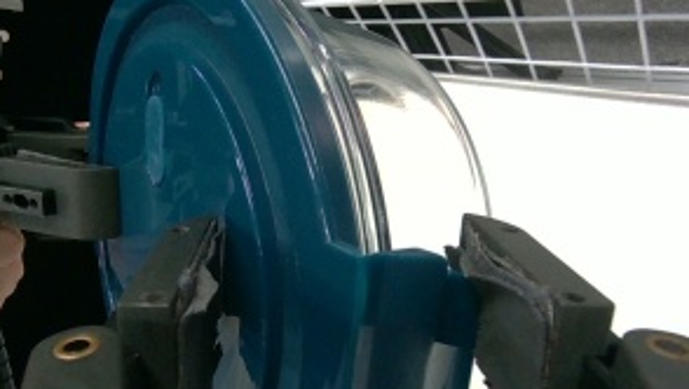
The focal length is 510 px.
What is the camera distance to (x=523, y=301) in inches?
2.97

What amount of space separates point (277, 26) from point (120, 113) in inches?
4.07

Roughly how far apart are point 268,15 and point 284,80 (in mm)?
14

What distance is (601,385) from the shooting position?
67 mm

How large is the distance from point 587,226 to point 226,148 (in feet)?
1.22

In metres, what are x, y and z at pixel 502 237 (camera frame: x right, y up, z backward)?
(0.027, -0.008, -0.089)

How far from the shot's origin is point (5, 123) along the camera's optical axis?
0.739 ft

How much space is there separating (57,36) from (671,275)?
113.4cm

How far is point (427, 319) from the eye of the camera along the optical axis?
0.250 ft

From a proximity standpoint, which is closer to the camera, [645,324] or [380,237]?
[380,237]

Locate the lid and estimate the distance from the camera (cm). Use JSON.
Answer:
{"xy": [394, 355], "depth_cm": 7.4}

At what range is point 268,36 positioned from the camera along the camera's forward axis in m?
0.09

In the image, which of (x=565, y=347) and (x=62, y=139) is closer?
(x=565, y=347)

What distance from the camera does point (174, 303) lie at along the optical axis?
0.07 m

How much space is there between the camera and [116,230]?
17.2cm

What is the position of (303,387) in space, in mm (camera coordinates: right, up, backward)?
(-7, -32, -82)

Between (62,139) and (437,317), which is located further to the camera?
(62,139)

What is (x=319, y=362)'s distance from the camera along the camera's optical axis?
7.8 cm
